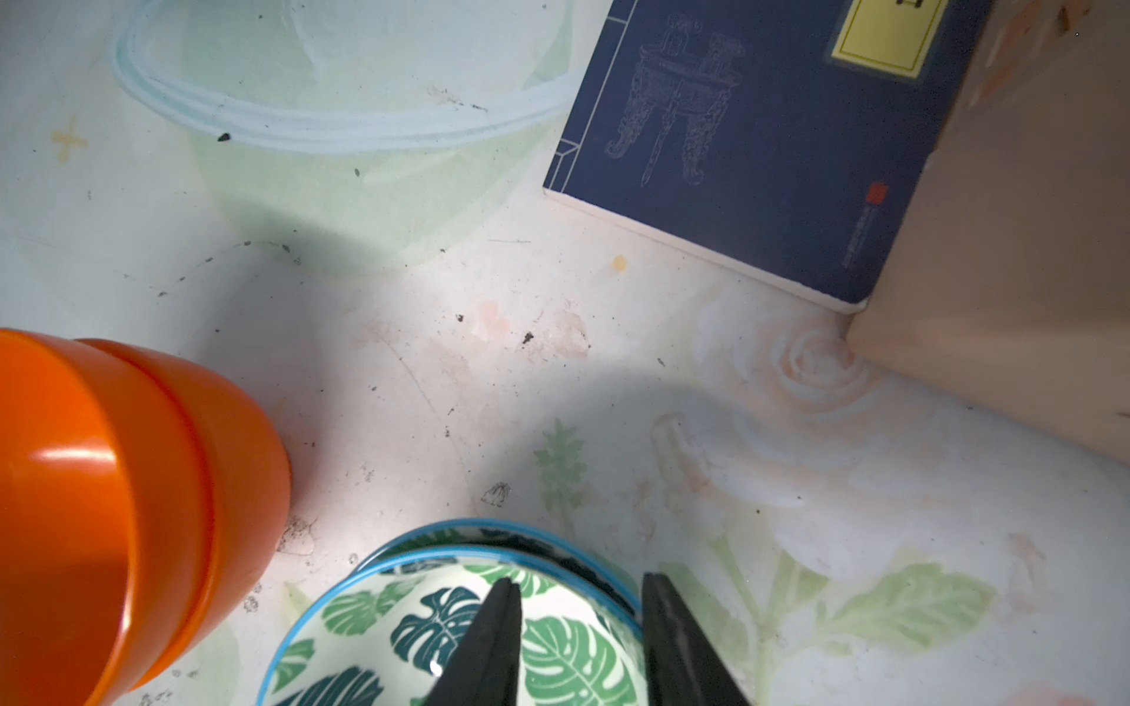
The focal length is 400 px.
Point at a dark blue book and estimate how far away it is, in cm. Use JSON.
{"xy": [755, 123], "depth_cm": 15.5}
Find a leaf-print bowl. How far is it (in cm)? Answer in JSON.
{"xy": [371, 643], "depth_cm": 13.3}
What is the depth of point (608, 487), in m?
0.166
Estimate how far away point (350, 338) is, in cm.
18.3
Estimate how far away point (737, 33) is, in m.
0.156
